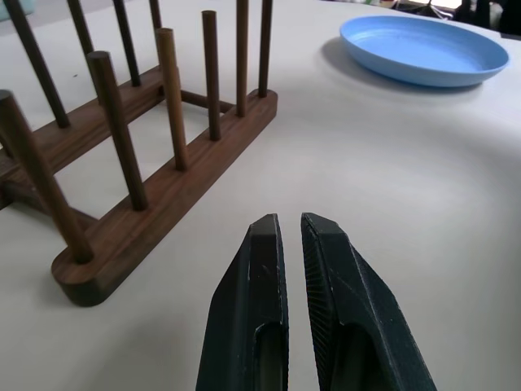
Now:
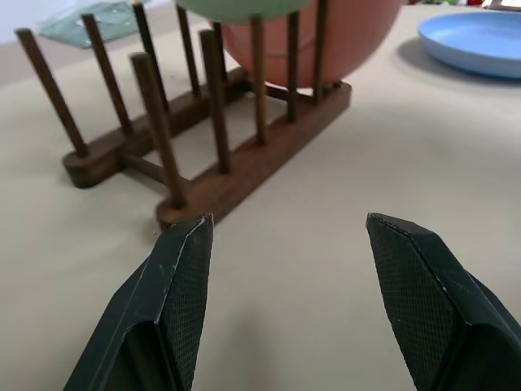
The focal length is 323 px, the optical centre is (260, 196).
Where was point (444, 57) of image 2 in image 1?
[365, 62]
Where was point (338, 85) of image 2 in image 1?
[264, 93]
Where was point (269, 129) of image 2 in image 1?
[189, 151]
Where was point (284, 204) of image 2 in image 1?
[210, 237]
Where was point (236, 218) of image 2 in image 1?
[156, 260]
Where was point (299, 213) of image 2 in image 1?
[227, 248]
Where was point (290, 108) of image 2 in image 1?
[212, 125]
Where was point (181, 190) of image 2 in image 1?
[82, 240]
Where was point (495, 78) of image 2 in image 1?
[411, 85]
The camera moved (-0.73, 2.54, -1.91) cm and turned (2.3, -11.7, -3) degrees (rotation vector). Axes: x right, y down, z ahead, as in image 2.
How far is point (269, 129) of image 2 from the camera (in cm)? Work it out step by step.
Same point in image 1: (189, 151)
Lens distortion: small
Corrected for the turn = (189, 151) rotated by (-2.3, 11.7, 3) degrees = (258, 163)
Disparity in y = 163 - 129 = 34 px
Pixels from centre = 163 - 196 = -33 px
Depth = (focal length · move down - pixels from centre · move ahead) / disparity = (323 · 2.54 - (-33) · (-1.91)) / 34 = (820.42 - 63.03) / 34 = 757.39 / 34 = 22.3 cm
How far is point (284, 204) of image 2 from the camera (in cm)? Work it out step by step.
Same point in image 1: (210, 237)
Lens distortion: small
Corrected for the turn = (210, 237) rotated by (-2.3, 11.7, 3) degrees = (274, 249)
Disparity in y = 249 - 204 = 45 px
Pixels from centre = 249 - 196 = 53 px
Depth = (focal length · move down - pixels from centre · move ahead) / disparity = (323 · 2.54 - 53 · (-1.91)) / 45 = (820.42 - (-101.23)) / 45 = 921.65 / 45 = 20.5 cm
